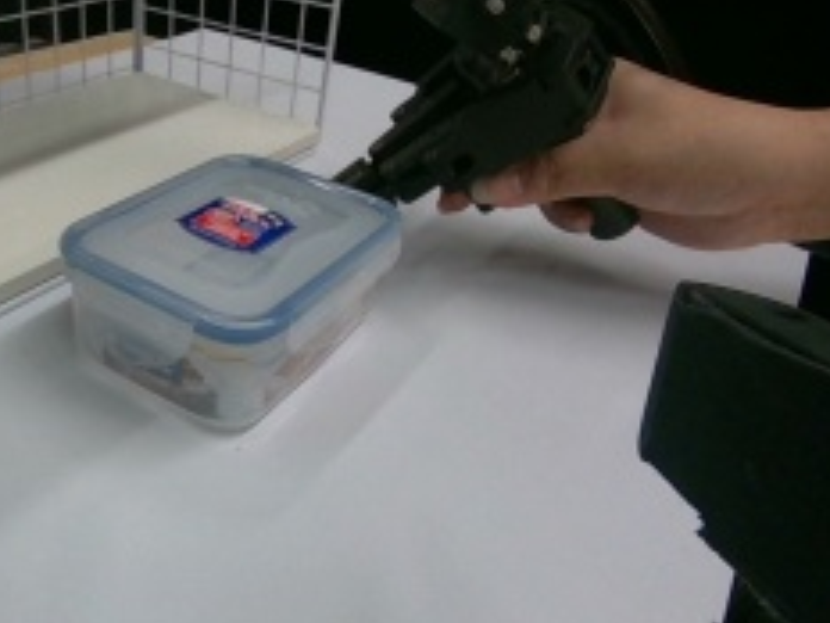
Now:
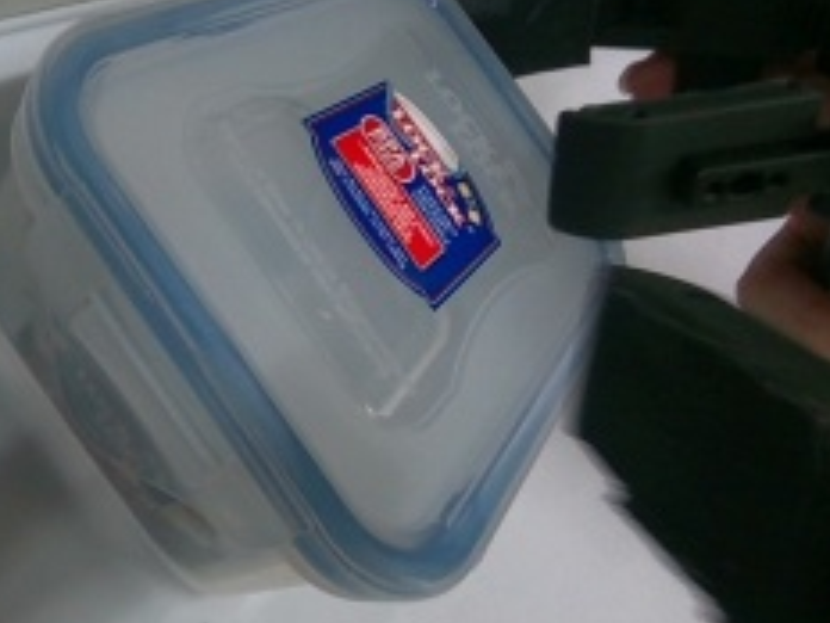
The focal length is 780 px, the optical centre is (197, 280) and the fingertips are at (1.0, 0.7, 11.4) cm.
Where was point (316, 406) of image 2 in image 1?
[202, 292]
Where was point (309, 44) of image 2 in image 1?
[176, 198]
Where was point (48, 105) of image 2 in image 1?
[64, 248]
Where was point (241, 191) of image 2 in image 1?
[149, 246]
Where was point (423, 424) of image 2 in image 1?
[259, 285]
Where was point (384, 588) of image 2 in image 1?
[248, 331]
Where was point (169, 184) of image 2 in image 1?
[118, 253]
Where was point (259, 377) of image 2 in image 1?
[172, 291]
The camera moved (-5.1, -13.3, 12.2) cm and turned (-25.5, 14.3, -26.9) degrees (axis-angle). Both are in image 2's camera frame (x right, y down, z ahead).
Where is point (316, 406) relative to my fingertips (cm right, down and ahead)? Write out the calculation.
In image 1: (202, 292)
Lens distortion: small
Without the rotation = (202, 292) rotated by (25.5, -14.3, 26.9) degrees = (81, -119)
Parallax in y = -119 - 406 = -525 px
Pixels from centre = -119 - 280 = -399 px
Depth = (focal length * move down - pixels from centre * move ahead) / parallax = (780 * (-13.3) - (-399) * 12.2) / (-525) = (-10374 - (-4867.8)) / (-525) = -5506.2 / (-525) = 10.5 cm
Right of the camera = (x - centre x) * depth / focal length = (316 - 197) * 10.5 / 780 = 1.6 cm
Down from the camera = (y - centre y) * depth / focal length = (406 - 280) * 10.5 / 780 = 1.7 cm
Offset = (right, down, depth) - fingertips = (1.6, 1.7, 10.5) - (1.0, 0.7, 11.4) = (0.6, 1.0, -0.9) cm
Between the fingers? yes
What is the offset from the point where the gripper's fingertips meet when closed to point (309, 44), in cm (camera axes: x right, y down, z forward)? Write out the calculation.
In image 1: (176, 198)
Lens distortion: small
Without the rotation = (176, 198) rotated by (25.5, -14.3, 26.9) degrees = (101, -248)
Parallax in y = -248 - 44 = -292 px
Pixels from centre = -248 - 280 = -528 px
Depth = (focal length * move down - pixels from centre * move ahead) / parallax = (780 * (-13.3) - (-528) * 12.2) / (-292) = (-10374 - (-6441.6)) / (-292) = -3932.4 / (-292) = 13.5 cm
Right of the camera = (x - centre x) * depth / focal length = (309 - 197) * 13.5 / 780 = 1.9 cm
Down from the camera = (y - centre y) * depth / focal length = (44 - 280) * 13.5 / 780 = -4.1 cm
Offset = (right, down, depth) - fingertips = (1.9, -4.1, 13.5) - (1.0, 0.7, 11.4) = (0.9, -4.8, 2.1) cm
Between the fingers? no
